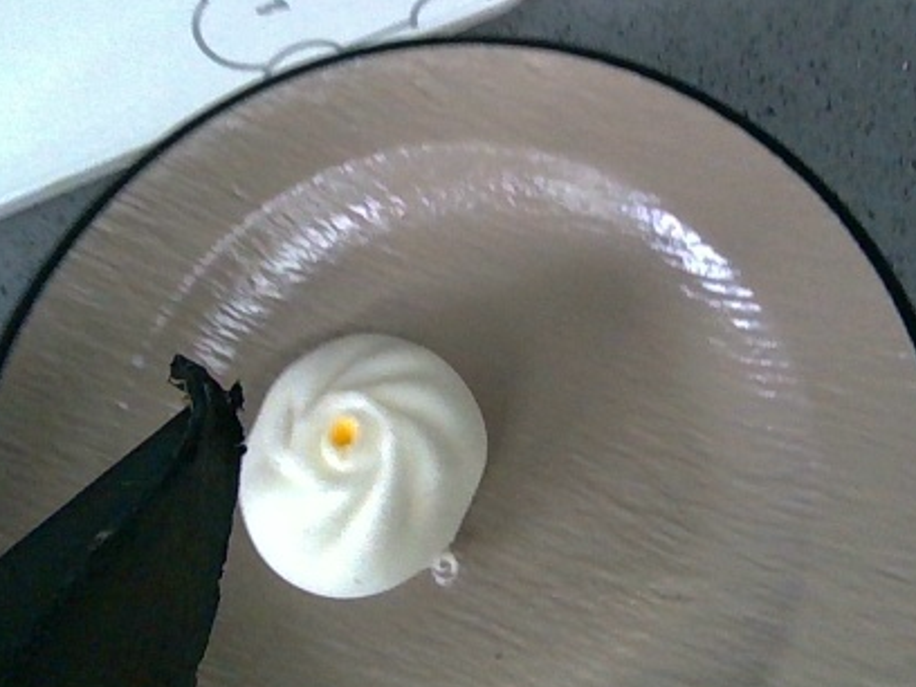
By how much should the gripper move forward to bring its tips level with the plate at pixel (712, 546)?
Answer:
60 mm
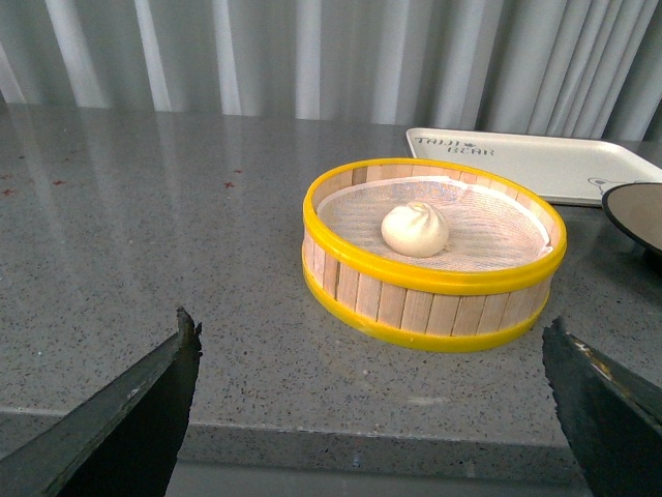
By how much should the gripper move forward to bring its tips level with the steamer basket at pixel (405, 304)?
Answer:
150 mm
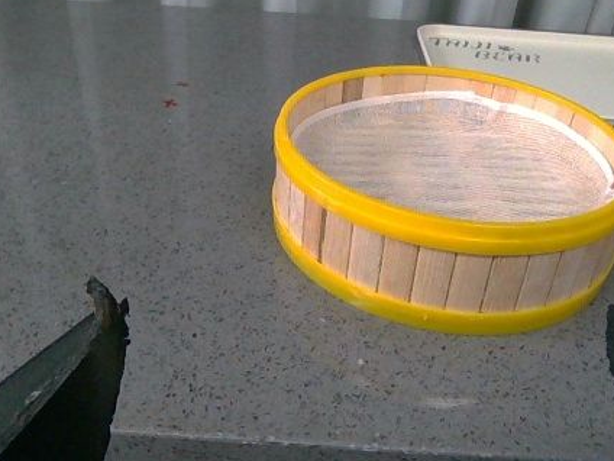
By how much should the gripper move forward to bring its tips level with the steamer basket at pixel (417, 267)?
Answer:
153 mm
